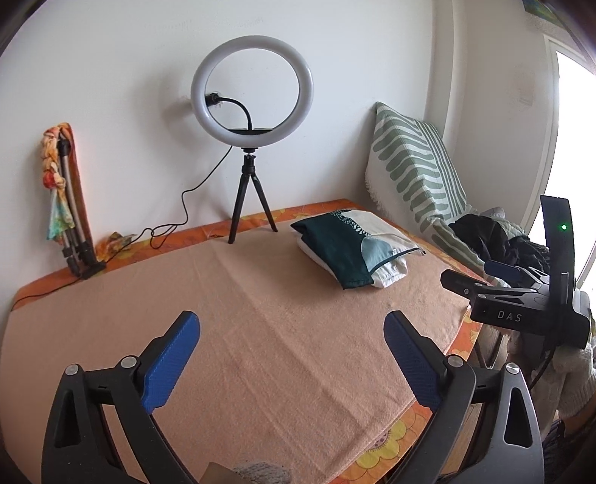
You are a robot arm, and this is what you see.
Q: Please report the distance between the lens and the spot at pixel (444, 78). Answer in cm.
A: Its depth is about 84 centimeters.
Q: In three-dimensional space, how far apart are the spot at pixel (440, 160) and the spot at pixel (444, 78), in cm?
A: Estimated: 54 centimeters.
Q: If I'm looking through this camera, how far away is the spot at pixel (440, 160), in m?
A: 0.88 meters or so.
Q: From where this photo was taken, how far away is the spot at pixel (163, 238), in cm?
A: 51 centimeters.
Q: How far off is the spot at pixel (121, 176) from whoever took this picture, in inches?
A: 15 inches.
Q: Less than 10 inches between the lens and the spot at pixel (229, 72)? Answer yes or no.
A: No
